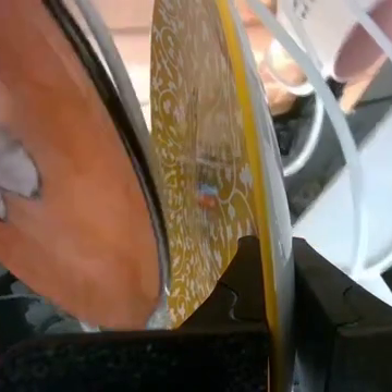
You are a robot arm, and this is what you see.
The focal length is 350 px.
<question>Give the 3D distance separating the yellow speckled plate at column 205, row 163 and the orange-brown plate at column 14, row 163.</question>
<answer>101 mm or so.</answer>
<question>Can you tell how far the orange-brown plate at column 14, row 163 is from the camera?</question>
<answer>I'd estimate 185 mm.</answer>
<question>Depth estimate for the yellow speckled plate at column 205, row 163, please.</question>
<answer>Its depth is about 139 mm.</answer>
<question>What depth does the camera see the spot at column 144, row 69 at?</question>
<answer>About 310 mm.</answer>
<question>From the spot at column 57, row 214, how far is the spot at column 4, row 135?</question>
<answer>Looks like 42 mm.</answer>
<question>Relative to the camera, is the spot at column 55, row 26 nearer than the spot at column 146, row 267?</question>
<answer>Yep.</answer>
